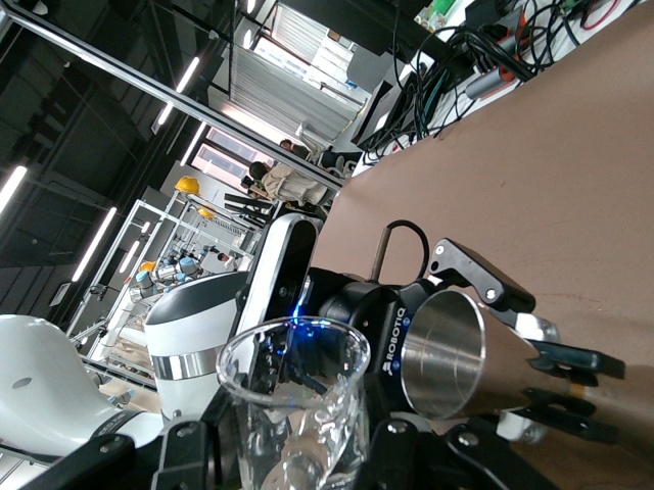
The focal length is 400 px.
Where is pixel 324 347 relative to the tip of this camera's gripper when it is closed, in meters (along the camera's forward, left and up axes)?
(0.002, -0.009, 0.017)

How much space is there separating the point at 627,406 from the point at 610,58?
0.359 metres

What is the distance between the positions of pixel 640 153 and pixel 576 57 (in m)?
0.208

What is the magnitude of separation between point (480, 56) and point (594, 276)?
0.480m

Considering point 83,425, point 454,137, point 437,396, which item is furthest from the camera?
point 454,137

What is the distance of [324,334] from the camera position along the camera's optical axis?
0.540 feet

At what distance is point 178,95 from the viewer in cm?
125.8

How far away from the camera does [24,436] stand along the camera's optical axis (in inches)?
13.09

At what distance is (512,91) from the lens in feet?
1.927

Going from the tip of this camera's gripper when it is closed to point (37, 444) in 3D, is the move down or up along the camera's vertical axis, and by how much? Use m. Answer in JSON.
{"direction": "down", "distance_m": 0.109}

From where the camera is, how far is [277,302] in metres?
0.262

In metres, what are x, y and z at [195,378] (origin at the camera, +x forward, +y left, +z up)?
(0.297, 0.101, -0.099)

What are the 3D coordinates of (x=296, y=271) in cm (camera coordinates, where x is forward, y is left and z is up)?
(27.3, 2.2, -1.7)

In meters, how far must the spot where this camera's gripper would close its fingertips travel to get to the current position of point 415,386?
0.063

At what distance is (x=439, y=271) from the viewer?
24.6 cm

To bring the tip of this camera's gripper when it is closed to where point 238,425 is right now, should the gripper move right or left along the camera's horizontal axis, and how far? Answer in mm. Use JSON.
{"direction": "left", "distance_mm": 20}

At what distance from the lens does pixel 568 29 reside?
0.510 meters

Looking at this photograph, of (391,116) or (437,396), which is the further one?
(391,116)

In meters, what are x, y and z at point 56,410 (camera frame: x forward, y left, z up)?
(0.345, 0.241, -0.145)

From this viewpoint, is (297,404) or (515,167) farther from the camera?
(515,167)

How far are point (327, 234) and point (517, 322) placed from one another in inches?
43.05

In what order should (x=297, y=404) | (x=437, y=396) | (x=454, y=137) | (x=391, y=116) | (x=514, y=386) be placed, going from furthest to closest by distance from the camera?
(x=391, y=116) > (x=454, y=137) > (x=437, y=396) > (x=514, y=386) > (x=297, y=404)

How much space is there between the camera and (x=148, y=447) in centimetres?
11.4

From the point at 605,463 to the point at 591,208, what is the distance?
209mm

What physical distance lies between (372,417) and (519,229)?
1.199 ft

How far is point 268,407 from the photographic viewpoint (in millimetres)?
124

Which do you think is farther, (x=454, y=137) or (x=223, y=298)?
(x=454, y=137)
